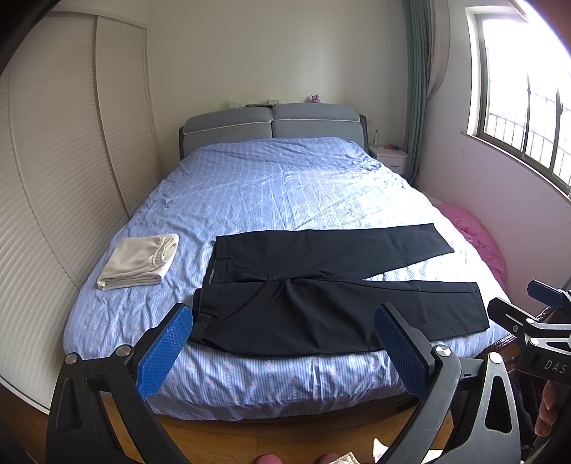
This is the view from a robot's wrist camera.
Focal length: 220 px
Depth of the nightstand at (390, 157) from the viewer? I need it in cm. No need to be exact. 206 centimeters or so.
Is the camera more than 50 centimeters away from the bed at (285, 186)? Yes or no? yes
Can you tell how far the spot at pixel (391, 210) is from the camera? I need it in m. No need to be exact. The spot at pixel (391, 210) sits about 0.96 meters away.
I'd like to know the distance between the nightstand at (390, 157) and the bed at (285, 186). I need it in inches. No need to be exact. ~63 inches
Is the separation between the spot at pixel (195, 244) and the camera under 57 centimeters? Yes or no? no
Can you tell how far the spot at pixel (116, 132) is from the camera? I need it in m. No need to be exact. Maybe 1.37 meters.
